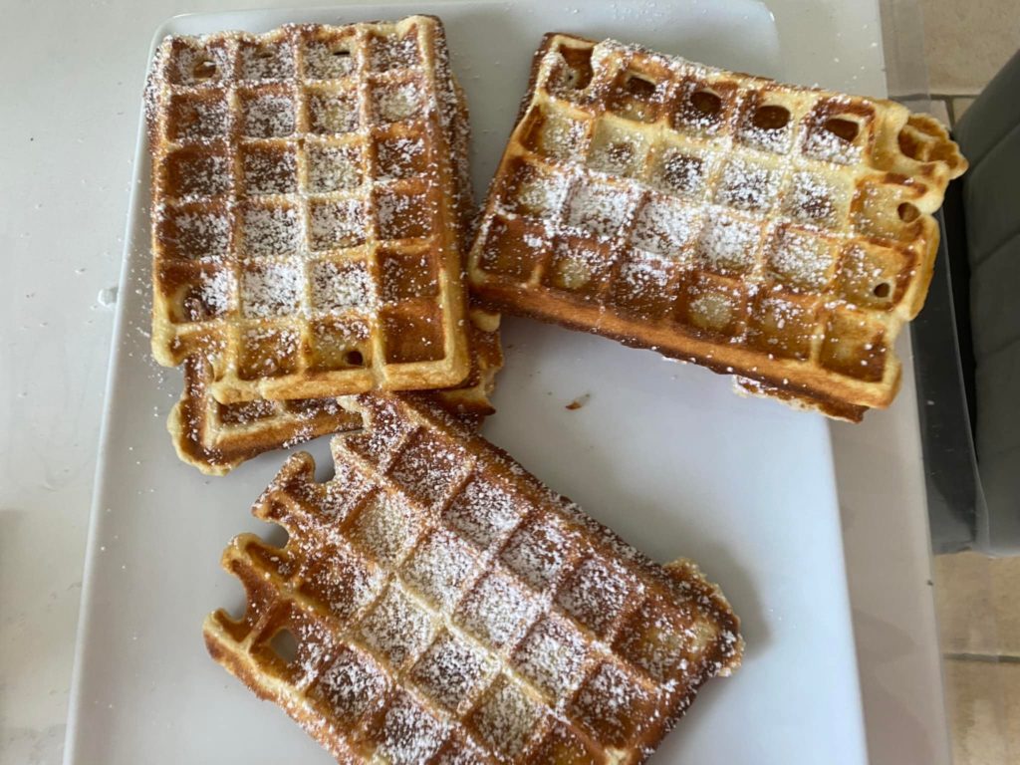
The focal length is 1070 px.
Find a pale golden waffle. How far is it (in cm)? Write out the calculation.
Position in the image: (718, 218)
Opposite edges: (502, 165), (930, 271)
Size in pixels = sqrt((930 - 502)**2 + (271 - 165)**2) = 441 px
Real size ~ 16.0 cm
Distance = focal length * real size / size in pixels = 1070 * 16.0 / 441 = 38.8 cm
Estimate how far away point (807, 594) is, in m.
0.389
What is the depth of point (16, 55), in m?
0.505
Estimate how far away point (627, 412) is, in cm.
41.1
